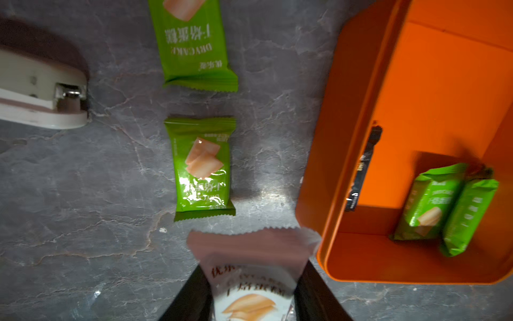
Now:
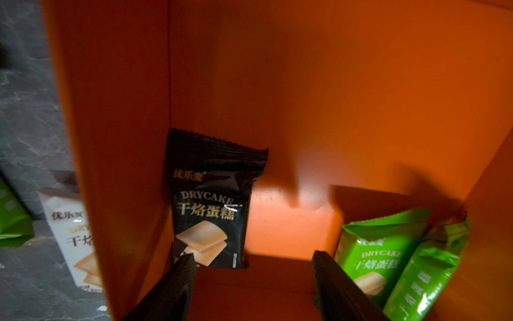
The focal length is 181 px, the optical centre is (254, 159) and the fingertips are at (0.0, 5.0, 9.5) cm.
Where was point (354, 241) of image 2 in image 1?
[428, 183]
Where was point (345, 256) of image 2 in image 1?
[419, 196]
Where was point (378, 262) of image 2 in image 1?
[440, 199]
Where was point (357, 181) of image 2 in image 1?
[425, 148]
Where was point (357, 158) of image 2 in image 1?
[427, 132]
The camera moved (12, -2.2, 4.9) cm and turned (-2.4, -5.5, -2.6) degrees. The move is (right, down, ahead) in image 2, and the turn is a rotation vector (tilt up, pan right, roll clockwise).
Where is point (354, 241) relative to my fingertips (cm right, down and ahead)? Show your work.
Match in image 1: (428, 183)
Lens distortion: small
With the camera's turn undone = (428, 183) rotated by (2.4, 5.5, 2.6) degrees = (462, 187)
Parallax in x = 462 - 354 = 108 px
Pixels from centre = 462 - 254 = 208 px
Depth = (focal length * move right - pixels from centre * move ahead) / parallax = (181 * 12 - 208 * 4.9) / 108 = (2172 - 1019.2) / 108 = 1152.8 / 108 = 10.7 cm
Right of the camera: about 6.0 cm
Down from the camera: about 4.5 cm
From the fingertips = (right, down, depth) - fingertips = (6.0, 4.5, 10.7) - (0.0, 5.0, 9.5) = (6.0, -0.5, 1.2) cm
Between the fingers? no
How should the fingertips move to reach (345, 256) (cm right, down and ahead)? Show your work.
Match in image 1: (419, 196)
Lens distortion: small
With the camera's turn undone = (419, 196) rotated by (2.4, 5.5, 2.6) degrees = (450, 200)
Parallax in x = 450 - 345 = 105 px
Pixels from centre = 450 - 254 = 196 px
Depth = (focal length * move right - pixels from centre * move ahead) / parallax = (181 * 12 - 196 * 4.9) / 105 = (2172 - 960.4) / 105 = 1211.6 / 105 = 11.5 cm
Right of the camera: about 5.8 cm
Down from the camera: about 5.8 cm
From the fingertips = (right, down, depth) - fingertips = (5.8, 5.8, 11.5) - (0.0, 5.0, 9.5) = (5.8, 0.8, 2.0) cm
Between the fingers? no
